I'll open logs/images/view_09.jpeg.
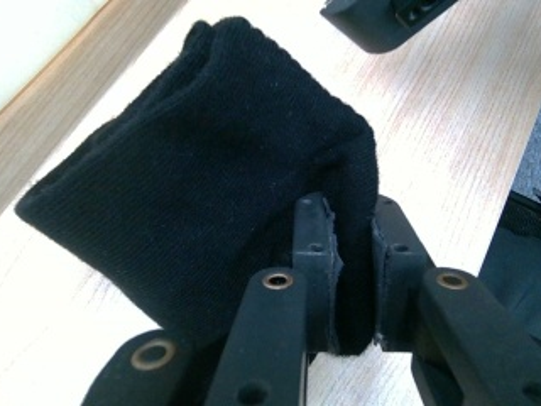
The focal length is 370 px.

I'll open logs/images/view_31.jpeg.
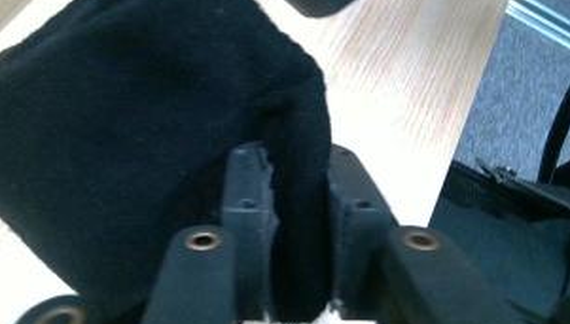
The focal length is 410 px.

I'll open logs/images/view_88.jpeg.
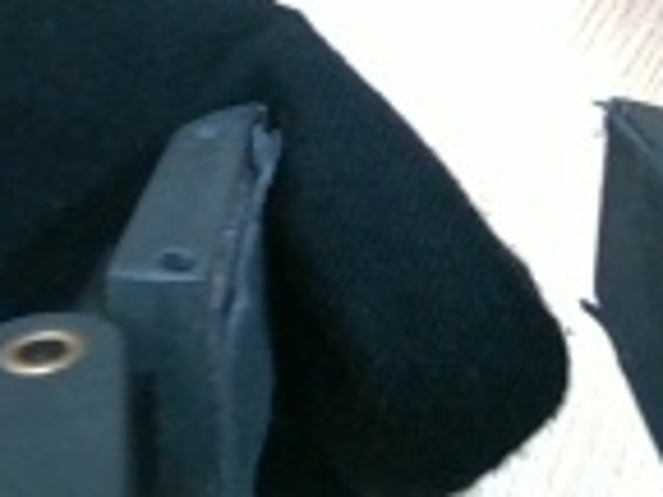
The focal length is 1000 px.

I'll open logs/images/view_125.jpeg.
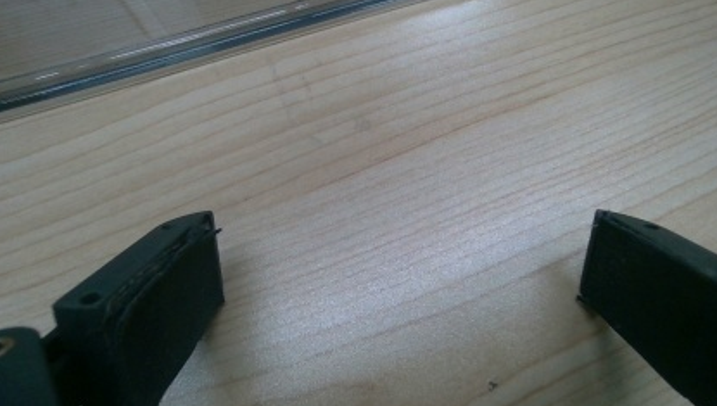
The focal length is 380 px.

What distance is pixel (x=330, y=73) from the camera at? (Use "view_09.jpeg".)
150 millimetres
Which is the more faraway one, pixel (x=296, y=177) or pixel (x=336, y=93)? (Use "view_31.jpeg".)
pixel (x=336, y=93)
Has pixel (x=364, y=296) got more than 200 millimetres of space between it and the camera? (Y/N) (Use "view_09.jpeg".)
N
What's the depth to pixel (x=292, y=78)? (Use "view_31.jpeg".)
91 millimetres
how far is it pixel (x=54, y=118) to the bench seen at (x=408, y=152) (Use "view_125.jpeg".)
117 millimetres
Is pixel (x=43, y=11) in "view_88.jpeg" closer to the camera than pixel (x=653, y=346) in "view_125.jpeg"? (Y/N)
N
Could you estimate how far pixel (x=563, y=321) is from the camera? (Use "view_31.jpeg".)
58 millimetres
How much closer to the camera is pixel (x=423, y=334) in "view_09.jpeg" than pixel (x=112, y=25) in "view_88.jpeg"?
23 millimetres
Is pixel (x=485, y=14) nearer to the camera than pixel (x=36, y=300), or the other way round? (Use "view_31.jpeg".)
pixel (x=36, y=300)
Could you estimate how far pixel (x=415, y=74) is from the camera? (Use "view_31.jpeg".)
160 millimetres
